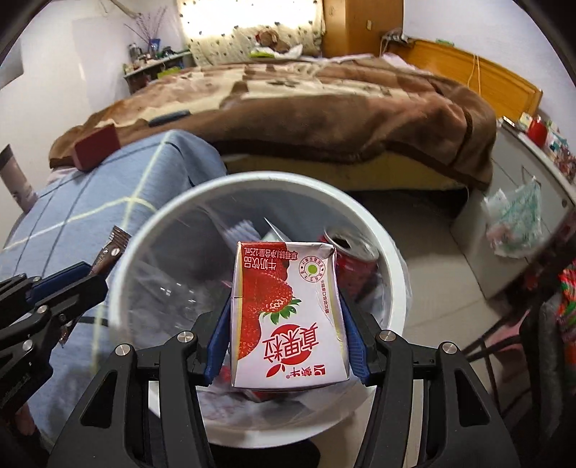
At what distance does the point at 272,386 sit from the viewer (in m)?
0.073

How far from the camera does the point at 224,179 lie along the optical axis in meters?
0.221

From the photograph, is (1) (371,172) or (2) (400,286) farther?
(1) (371,172)

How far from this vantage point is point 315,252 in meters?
0.108

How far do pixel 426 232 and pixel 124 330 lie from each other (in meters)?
0.997

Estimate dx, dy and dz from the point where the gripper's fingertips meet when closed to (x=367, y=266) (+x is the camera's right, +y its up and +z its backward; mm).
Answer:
(58, 17, -19)

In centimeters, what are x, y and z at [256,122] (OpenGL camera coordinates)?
(-6.2, 27.4, -47.2)

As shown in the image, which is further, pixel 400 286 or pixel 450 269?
pixel 450 269

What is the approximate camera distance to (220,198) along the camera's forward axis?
0.225 m

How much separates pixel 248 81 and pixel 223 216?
73.7 centimetres

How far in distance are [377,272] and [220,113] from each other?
52.8 centimetres

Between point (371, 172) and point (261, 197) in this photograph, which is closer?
point (261, 197)

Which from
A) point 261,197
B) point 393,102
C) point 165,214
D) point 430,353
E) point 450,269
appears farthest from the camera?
point 450,269

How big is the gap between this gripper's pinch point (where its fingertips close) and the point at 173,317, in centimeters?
12.4

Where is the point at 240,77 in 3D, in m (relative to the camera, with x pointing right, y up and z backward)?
(-0.191, 0.733, -0.797)

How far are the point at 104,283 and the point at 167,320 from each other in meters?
0.097

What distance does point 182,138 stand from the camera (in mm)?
349

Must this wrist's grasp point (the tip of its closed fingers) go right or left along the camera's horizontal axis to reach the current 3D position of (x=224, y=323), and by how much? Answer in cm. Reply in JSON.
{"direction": "left", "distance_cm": 2.6}

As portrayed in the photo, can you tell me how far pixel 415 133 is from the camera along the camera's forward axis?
482 mm

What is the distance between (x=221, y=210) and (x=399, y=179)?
1.837ft

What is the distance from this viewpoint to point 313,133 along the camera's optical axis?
0.490 m

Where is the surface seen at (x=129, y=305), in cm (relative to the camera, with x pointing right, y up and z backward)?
(-12.8, -5.6, -14.7)

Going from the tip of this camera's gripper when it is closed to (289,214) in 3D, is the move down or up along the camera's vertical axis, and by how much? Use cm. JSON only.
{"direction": "up", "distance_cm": 6.3}

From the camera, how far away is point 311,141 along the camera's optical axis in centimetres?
49.6

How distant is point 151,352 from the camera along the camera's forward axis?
0.066 metres

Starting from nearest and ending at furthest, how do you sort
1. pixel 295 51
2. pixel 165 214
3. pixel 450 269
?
1. pixel 165 214
2. pixel 450 269
3. pixel 295 51

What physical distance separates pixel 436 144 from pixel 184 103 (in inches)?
33.45
